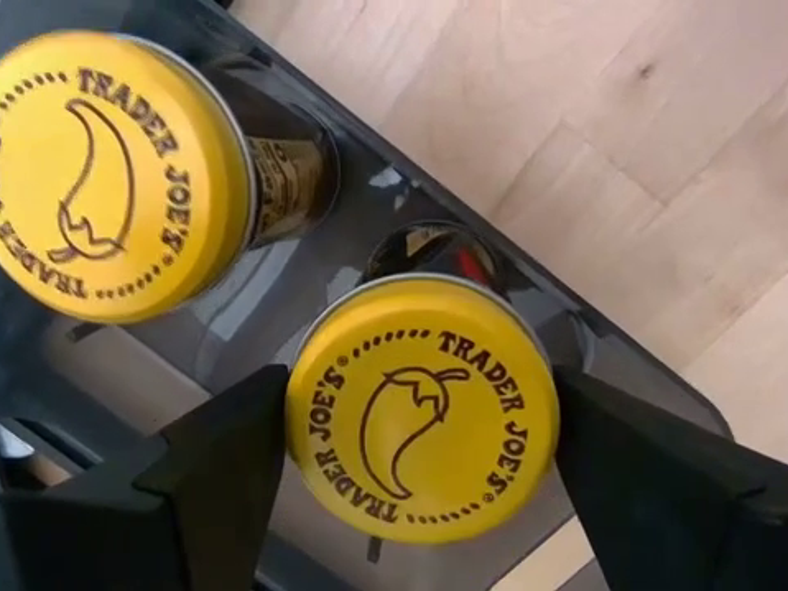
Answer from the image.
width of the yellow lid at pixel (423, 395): 0.046 m
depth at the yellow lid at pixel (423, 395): 0.089 m
